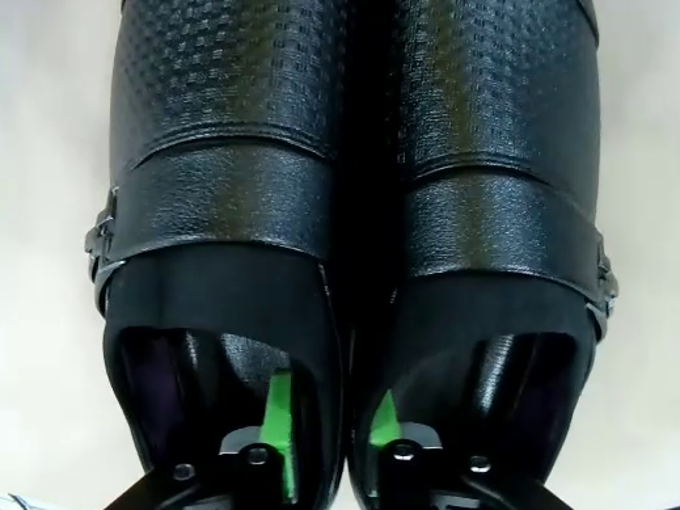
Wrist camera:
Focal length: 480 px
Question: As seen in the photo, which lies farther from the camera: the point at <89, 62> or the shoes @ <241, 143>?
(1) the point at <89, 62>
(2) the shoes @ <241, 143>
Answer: 1

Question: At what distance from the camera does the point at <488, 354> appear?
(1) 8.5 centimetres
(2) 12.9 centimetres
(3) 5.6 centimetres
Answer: 2

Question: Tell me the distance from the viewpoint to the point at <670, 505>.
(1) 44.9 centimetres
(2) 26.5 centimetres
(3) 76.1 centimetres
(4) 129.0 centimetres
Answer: 2

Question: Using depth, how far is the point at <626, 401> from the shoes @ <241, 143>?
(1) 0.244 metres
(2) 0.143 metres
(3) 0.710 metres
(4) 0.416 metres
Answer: 1

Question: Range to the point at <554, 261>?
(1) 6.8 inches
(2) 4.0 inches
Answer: 2

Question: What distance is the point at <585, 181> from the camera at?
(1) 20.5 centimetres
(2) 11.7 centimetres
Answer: 2

